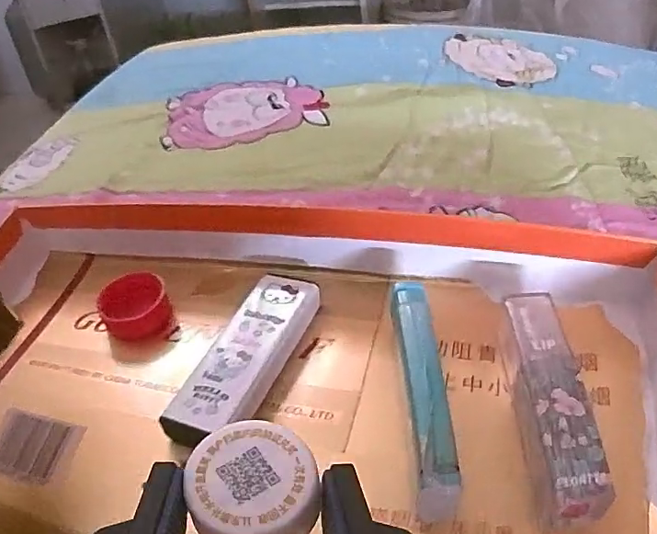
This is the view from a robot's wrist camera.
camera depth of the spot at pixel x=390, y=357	20.3 cm
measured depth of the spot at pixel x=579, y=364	19.1 cm
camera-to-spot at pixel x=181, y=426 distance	17.4 cm
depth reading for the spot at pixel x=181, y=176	32.4 cm
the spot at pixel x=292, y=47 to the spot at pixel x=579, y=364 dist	37.7 cm
